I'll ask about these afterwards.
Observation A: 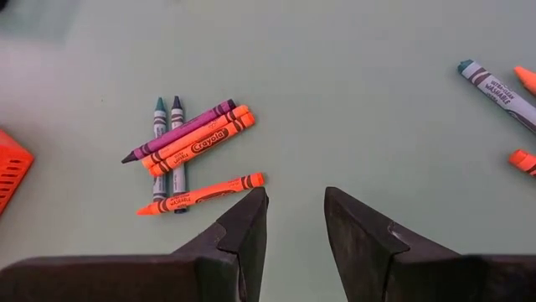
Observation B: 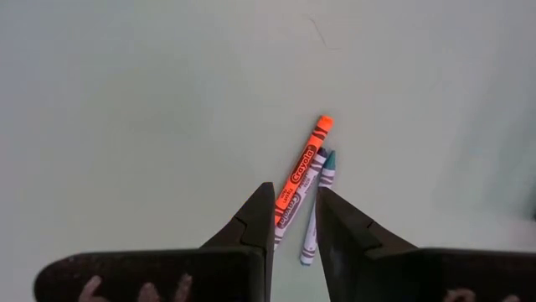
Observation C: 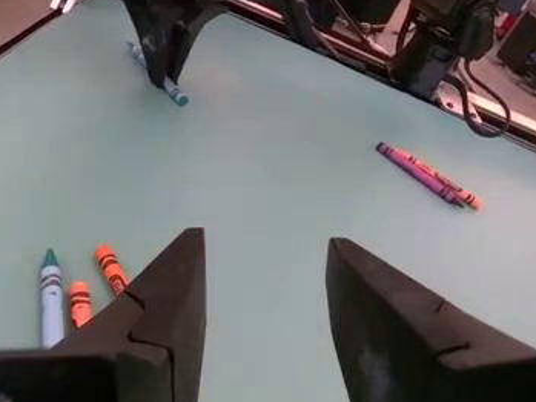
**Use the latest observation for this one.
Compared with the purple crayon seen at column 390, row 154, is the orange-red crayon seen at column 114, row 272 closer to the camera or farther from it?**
closer

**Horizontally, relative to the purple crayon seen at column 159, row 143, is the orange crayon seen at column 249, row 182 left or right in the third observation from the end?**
right

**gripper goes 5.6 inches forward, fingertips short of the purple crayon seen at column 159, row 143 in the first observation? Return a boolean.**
False

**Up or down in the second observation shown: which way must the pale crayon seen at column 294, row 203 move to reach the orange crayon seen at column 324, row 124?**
up

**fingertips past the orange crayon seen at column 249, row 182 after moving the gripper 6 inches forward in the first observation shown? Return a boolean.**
True

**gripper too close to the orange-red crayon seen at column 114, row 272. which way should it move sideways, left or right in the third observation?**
right

